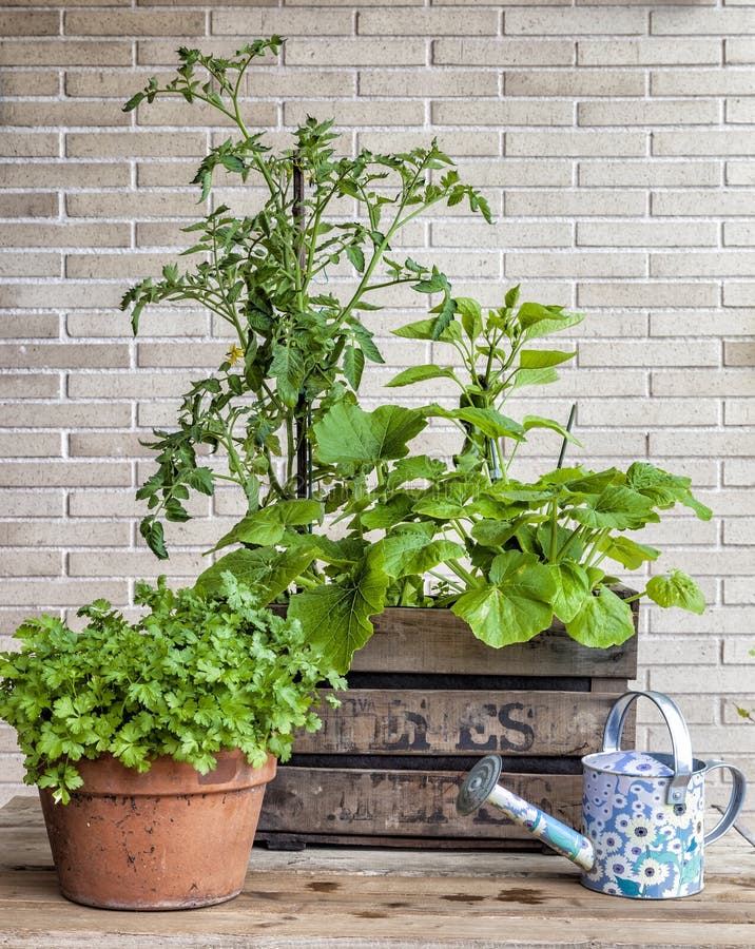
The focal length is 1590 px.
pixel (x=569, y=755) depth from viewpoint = 210 centimetres.
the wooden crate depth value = 210 centimetres.
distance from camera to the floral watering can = 194 centimetres.
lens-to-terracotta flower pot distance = 188 centimetres.
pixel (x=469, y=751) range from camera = 210 centimetres.
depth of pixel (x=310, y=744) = 211 centimetres.
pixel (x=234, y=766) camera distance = 191 centimetres.
